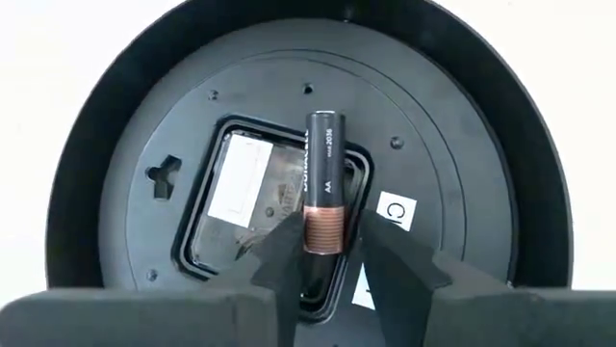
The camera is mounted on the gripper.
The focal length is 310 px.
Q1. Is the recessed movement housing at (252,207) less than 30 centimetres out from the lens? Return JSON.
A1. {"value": true}

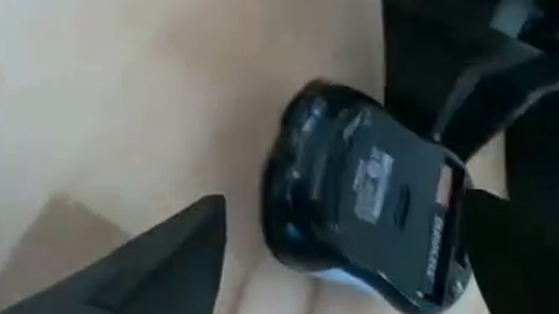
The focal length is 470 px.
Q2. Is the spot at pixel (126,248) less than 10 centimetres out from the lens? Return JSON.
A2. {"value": true}

